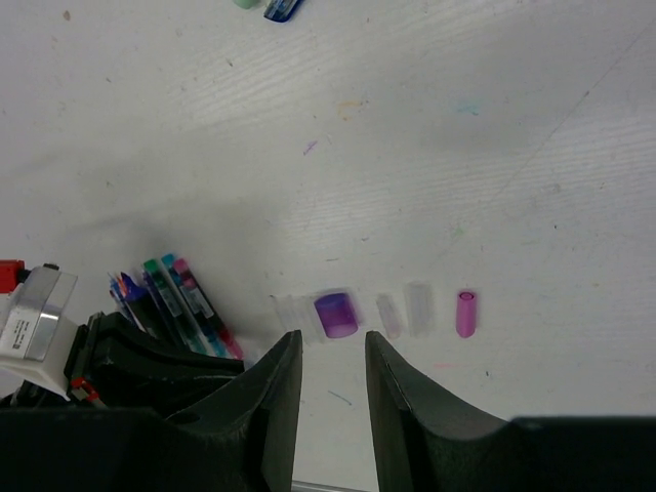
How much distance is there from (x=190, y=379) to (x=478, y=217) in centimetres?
23.0

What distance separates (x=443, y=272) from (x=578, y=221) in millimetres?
86

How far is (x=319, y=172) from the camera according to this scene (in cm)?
27.0

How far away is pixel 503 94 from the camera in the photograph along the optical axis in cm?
21.1

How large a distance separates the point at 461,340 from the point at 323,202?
142 mm

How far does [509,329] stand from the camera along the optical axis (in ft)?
0.906

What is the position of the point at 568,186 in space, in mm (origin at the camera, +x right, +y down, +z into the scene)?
(128, -37, 221)

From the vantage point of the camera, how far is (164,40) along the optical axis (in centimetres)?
26.4

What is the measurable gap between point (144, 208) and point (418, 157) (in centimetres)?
23.8

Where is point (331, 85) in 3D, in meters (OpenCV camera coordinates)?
(-0.003, -0.100, 0.240)

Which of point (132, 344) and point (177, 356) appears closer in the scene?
point (132, 344)

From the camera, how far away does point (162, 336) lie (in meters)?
0.403

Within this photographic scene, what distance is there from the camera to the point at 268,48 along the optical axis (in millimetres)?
243

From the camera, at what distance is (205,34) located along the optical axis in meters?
0.252

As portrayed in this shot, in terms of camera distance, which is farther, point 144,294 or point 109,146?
point 144,294

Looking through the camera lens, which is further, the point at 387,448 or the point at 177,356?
the point at 177,356

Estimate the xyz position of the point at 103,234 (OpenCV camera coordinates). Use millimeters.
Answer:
(-221, -17, 379)

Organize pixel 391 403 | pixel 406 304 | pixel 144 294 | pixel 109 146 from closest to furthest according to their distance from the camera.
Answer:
pixel 391 403 < pixel 406 304 < pixel 109 146 < pixel 144 294

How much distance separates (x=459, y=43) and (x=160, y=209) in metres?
0.259

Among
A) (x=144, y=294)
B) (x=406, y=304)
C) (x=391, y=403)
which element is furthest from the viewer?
(x=144, y=294)

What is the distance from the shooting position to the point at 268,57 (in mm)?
245

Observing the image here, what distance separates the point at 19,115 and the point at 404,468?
423 millimetres

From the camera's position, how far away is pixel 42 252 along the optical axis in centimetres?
43.1
